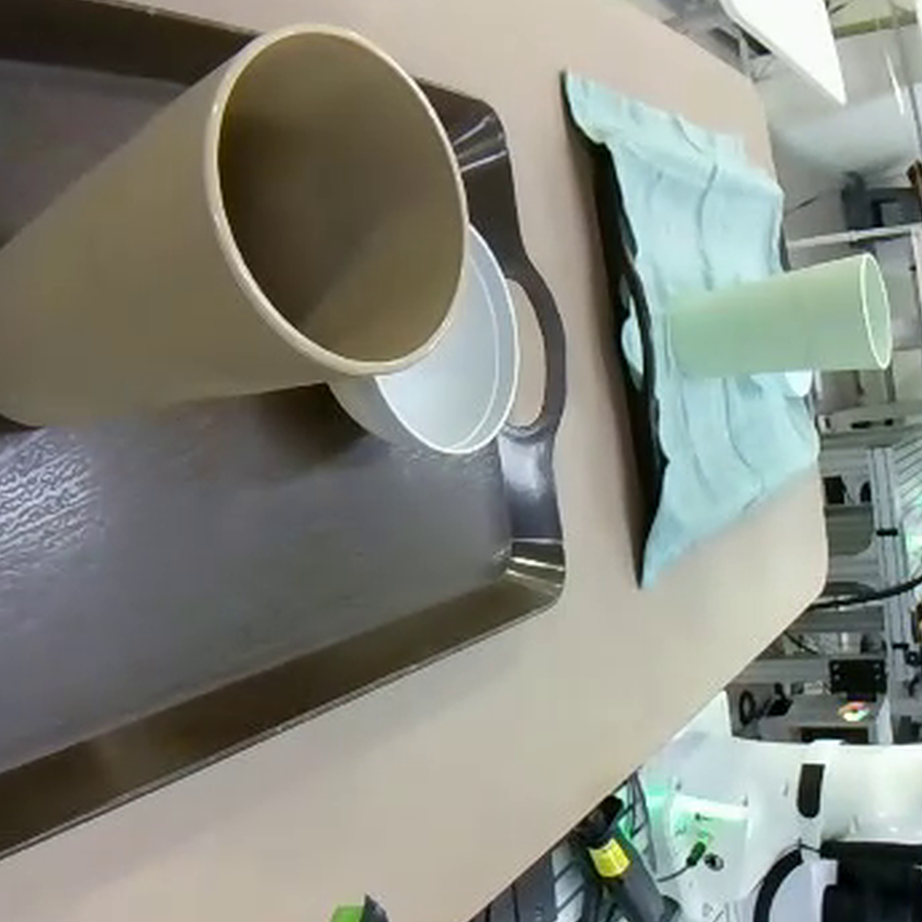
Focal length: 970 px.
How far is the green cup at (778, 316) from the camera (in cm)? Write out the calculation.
Physical span: about 7.1 cm
Endpoints: (777, 278), (781, 372)
Span in the image = sqrt((781 - 777)^2 + (372 - 278)^2) = 94 px
Depth = focal length * physical span / span in the image = 970 * 7.1 / 94 = 73.3 cm
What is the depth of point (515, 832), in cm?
54.7
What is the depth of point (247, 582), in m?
0.380
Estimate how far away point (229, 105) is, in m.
0.224
